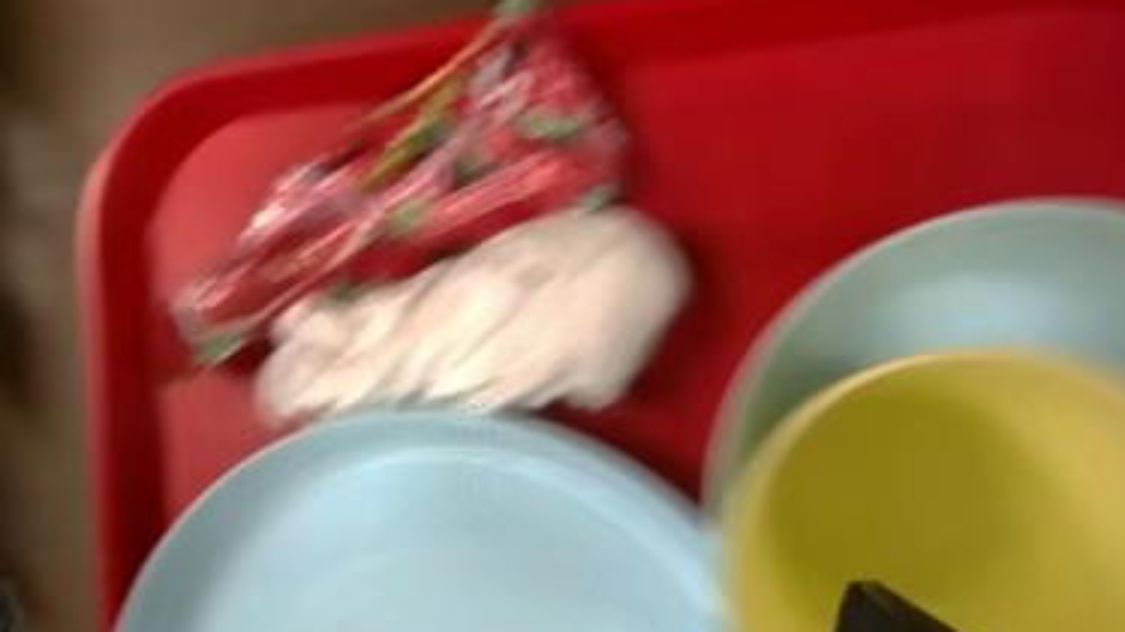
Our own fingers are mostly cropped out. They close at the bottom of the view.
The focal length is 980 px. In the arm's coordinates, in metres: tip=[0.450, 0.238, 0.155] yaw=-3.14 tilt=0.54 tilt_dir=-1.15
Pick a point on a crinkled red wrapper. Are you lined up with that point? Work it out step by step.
Crinkled red wrapper: pixel (488, 148)
Going straight down, the gripper lands at: (568, 455)
Offset right in the image ≈ -0.020 m
Offset up in the image ≈ 0.074 m
Image right, in the arm's axes = (cos(yaw), sin(yaw)) = (cos(-3.14), sin(-3.14)) = (-1.000, -0.002)
Image up, in the arm's axes = (-sin(yaw), cos(yaw)) = (0.002, -1.000)
Move = offset right × image right + offset up × image up = -0.020 × (-1.000, -0.002) + 0.074 × (0.002, -1.000) = (0.020, -0.074) m
New position = tip + move = (0.450, 0.238) + (0.020, -0.074) = (0.470, 0.164) m
Distance to move = √(0.020² + (-0.074)²) = 0.077 m
Lined up (within 0.02 m)? 0.077 ≥ 0.02, so no
